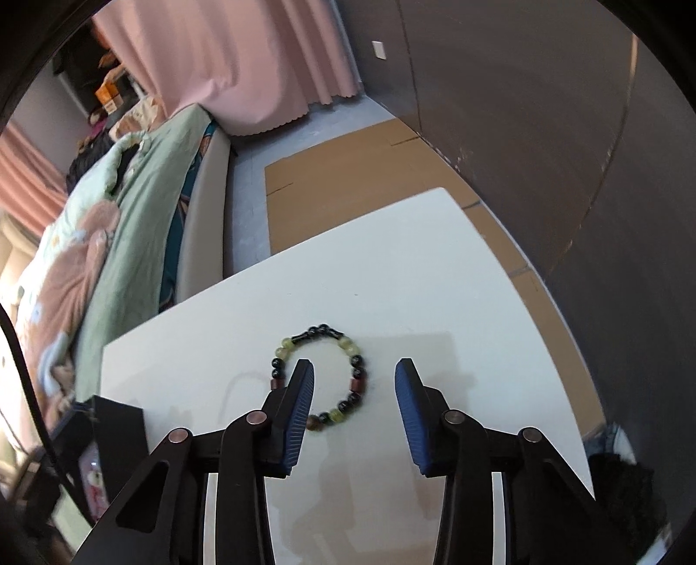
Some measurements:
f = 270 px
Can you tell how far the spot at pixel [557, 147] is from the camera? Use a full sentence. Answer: The estimated depth of the spot at pixel [557, 147] from the camera is 32.8 centimeters.
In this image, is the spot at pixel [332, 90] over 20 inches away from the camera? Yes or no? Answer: Yes.
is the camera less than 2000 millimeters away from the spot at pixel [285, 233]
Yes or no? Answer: Yes.
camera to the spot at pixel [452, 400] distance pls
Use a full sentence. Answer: The camera sees the spot at pixel [452, 400] at a depth of 13.3 centimeters.
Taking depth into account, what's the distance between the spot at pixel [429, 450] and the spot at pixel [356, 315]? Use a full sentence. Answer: In the real scene, the spot at pixel [429, 450] and the spot at pixel [356, 315] are separated by 11.1 centimeters, point to point.
